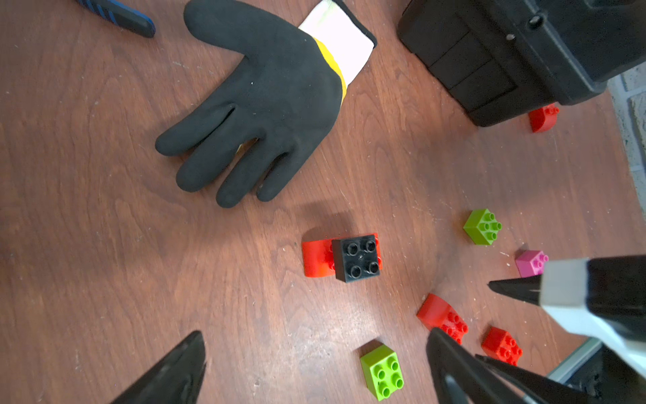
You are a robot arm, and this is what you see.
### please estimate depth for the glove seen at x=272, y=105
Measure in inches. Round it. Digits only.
8

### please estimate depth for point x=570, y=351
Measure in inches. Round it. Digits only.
14

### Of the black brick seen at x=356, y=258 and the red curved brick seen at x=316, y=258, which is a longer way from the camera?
red curved brick

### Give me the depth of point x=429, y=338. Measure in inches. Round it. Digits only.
4

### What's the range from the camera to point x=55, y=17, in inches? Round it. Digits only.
7

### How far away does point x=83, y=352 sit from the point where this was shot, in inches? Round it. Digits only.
6

